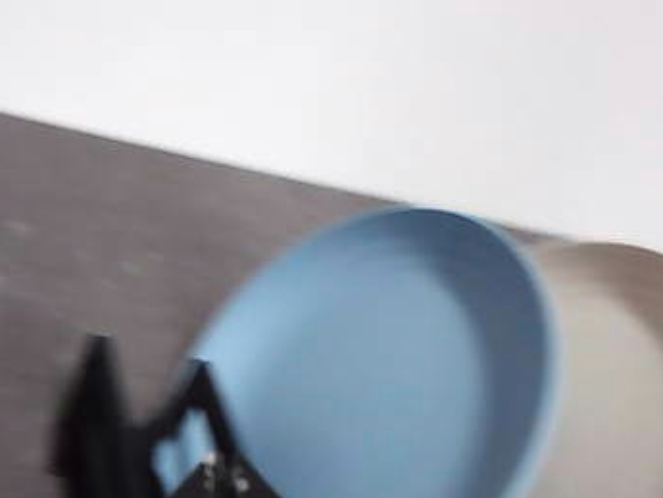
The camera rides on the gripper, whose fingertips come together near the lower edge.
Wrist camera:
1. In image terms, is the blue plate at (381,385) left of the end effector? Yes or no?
no
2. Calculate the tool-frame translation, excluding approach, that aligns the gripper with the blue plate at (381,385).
0.073 m right and 0.102 m down
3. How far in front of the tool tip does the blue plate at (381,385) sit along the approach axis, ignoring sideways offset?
0.249 m
